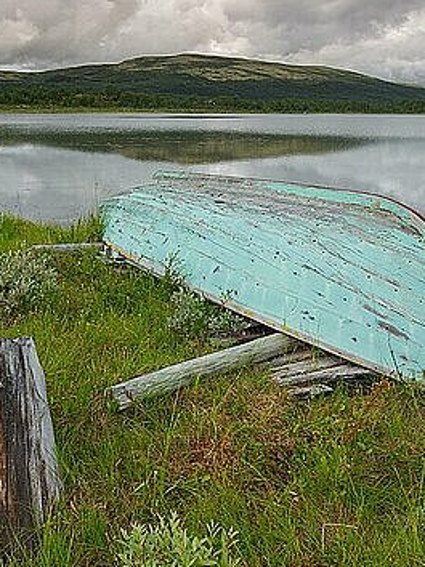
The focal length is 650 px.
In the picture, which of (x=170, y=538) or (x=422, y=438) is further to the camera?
(x=422, y=438)

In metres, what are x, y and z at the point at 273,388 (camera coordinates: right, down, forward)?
(0.40, 0.67, 4.31)

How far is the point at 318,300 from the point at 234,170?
17.5m

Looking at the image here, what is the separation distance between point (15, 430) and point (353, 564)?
1587 mm

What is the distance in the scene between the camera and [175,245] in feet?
21.5

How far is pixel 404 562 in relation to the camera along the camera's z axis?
2854mm

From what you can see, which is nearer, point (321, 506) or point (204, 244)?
point (321, 506)

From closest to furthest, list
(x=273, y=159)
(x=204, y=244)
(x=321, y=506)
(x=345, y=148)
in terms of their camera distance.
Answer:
(x=321, y=506), (x=204, y=244), (x=273, y=159), (x=345, y=148)

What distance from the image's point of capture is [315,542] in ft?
9.95

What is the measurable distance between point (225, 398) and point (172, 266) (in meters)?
2.41

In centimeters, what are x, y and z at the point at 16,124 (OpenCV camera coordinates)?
(-1593, -1298, 5149)

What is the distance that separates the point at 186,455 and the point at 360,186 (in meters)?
17.9

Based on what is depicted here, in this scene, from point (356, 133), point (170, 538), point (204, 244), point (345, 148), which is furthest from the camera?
point (356, 133)

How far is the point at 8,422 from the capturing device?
303 cm

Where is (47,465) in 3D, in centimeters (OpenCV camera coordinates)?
(-78, 85, 318)

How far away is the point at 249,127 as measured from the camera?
53.3 meters

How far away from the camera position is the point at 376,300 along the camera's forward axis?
15.5 feet

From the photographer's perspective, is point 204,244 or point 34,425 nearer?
point 34,425

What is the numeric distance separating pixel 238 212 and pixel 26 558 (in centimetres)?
424

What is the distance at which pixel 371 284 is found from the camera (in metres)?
4.88

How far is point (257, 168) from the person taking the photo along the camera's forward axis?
22.7 metres

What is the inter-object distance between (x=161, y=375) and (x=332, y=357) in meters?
1.22

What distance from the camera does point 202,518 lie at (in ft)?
10.5
